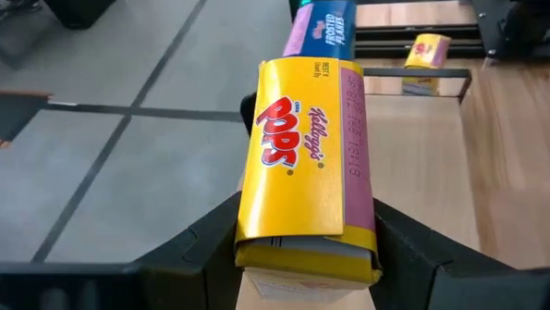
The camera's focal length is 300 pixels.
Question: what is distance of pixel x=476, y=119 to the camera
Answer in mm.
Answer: 446 millimeters.

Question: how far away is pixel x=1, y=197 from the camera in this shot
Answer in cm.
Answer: 172.9 centimeters.

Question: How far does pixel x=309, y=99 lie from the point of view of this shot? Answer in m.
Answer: 0.094 meters.

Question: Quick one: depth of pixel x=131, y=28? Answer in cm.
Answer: 261.1 centimeters.

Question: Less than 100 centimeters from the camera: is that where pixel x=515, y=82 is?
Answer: Yes.

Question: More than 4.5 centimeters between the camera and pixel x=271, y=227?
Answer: Yes.

